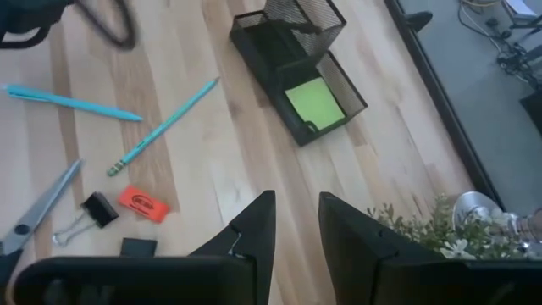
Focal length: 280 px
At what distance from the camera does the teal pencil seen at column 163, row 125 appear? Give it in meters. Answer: 0.332 meters
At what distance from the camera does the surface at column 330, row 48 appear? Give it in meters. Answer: 0.482 meters
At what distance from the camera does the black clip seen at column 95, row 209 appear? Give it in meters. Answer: 0.274 meters
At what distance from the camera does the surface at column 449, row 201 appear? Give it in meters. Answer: 0.437 meters
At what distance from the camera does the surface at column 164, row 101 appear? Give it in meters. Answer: 0.347 meters
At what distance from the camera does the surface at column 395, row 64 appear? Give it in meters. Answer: 0.528 meters
